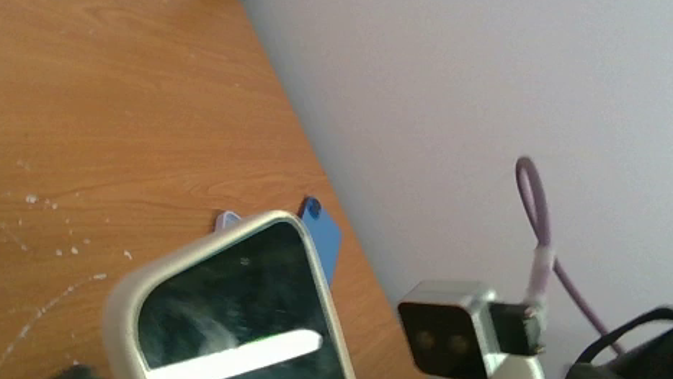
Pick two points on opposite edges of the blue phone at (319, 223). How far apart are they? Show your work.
Real size ≈ 8.8 cm
Edges: (309, 198), (337, 263)
Size in the image = √((337 − 309)² + (263 − 198)²) = 71 px
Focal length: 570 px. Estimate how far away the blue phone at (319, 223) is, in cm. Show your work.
Depth = focal length × real size ÷ size in the image = 570 × 8.8 ÷ 71 = 70.6 cm
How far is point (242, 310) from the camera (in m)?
0.166
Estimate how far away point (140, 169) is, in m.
0.479
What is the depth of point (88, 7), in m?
0.530
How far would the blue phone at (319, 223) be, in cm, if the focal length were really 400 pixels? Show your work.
Depth = focal length × real size ÷ size in the image = 400 × 8.8 ÷ 71 = 49.6 cm
